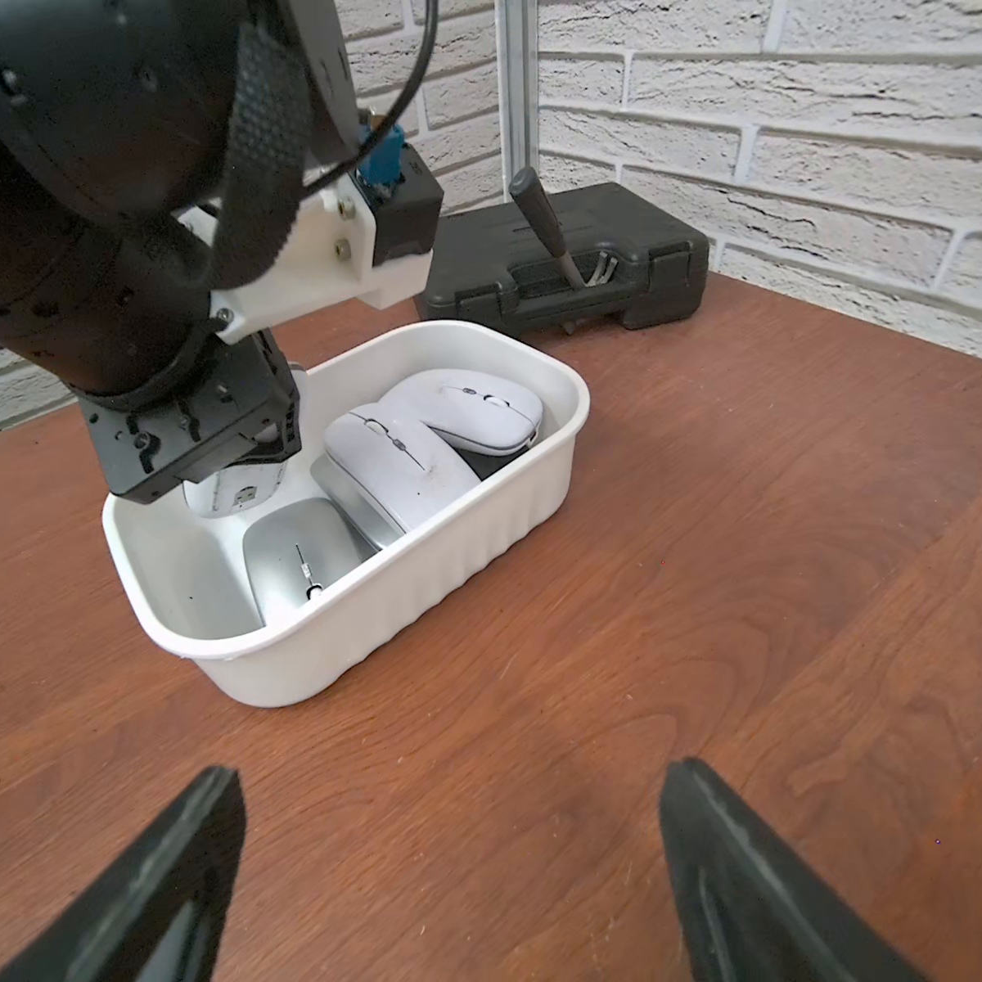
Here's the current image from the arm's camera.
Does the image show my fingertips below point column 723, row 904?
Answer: no
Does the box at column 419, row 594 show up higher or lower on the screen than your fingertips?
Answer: higher
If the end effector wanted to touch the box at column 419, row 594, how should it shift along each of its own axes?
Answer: 1.9 cm left / 7.3 cm down / 14.9 cm forward
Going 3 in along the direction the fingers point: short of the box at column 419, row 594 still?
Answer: yes
